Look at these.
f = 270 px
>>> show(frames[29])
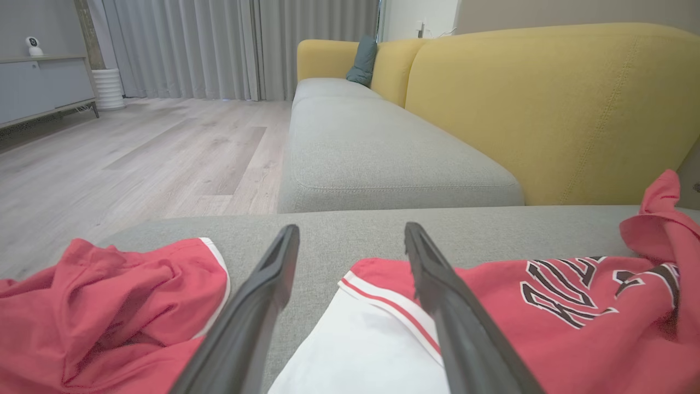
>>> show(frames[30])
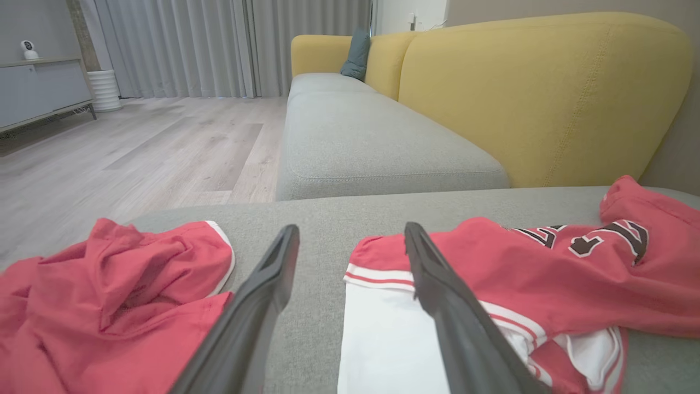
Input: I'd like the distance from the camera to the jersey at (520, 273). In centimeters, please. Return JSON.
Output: {"result_cm": 20.8}
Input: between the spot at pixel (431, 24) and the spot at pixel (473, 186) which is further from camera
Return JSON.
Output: {"result": "spot at pixel (431, 24)"}
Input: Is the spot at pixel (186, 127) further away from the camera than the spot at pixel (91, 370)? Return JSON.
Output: {"result": true}
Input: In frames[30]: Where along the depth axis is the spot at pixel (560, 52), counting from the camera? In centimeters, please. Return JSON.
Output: {"result_cm": 55.9}
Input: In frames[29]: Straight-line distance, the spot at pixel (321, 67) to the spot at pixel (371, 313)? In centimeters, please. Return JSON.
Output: {"result_cm": 274.0}
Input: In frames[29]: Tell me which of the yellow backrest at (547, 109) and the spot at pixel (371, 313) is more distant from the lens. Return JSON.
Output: {"result": "yellow backrest at (547, 109)"}
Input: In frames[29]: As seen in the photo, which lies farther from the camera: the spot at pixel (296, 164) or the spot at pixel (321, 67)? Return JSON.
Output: {"result": "spot at pixel (321, 67)"}
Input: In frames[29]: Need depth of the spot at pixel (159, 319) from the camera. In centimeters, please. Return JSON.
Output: {"result_cm": 18.2}
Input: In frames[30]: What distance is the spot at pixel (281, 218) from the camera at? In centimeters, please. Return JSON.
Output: {"result_cm": 36.2}
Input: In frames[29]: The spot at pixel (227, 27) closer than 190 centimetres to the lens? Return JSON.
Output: {"result": false}
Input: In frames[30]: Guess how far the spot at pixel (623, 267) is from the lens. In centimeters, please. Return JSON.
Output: {"result_cm": 18.8}
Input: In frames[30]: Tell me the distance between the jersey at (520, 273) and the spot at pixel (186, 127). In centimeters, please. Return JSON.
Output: {"result_cm": 246.8}
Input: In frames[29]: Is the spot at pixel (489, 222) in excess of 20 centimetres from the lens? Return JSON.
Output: {"result": true}
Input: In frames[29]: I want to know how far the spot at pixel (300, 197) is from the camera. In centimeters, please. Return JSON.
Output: {"result_cm": 54.4}
